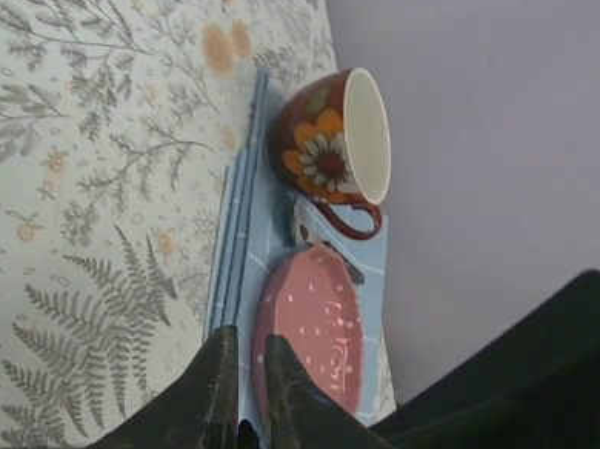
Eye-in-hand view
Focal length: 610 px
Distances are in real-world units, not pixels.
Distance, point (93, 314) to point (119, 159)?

93 millimetres

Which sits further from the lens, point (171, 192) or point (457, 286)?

point (457, 286)

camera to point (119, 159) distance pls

350 millimetres

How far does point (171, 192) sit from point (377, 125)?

227 millimetres

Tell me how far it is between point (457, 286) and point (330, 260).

252 millimetres

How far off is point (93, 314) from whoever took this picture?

319 millimetres

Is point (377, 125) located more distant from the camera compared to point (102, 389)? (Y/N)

Y

